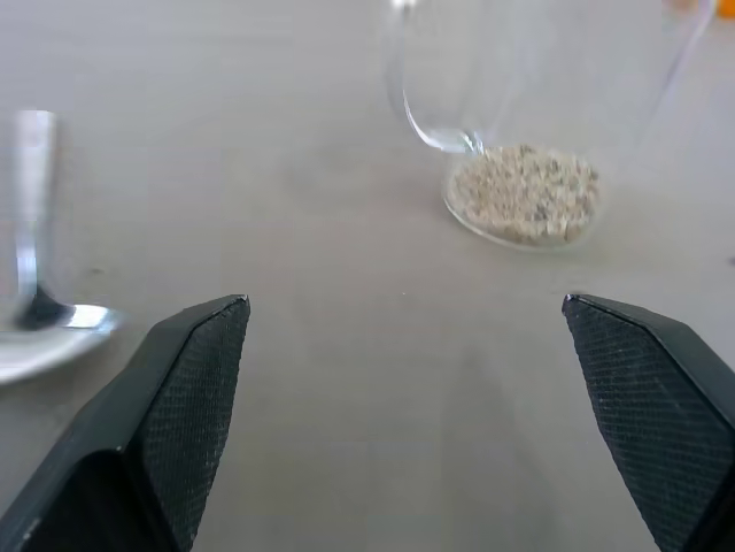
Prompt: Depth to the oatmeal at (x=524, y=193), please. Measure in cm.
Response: The oatmeal at (x=524, y=193) sits about 18 centimetres away.

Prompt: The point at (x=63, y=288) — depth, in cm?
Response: About 13 centimetres from the camera.

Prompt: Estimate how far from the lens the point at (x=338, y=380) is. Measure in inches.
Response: That's 5 inches.

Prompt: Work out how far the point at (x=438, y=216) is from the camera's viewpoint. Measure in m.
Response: About 0.17 metres from the camera.

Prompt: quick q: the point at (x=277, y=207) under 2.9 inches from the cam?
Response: No

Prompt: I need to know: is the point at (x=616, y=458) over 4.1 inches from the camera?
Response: No

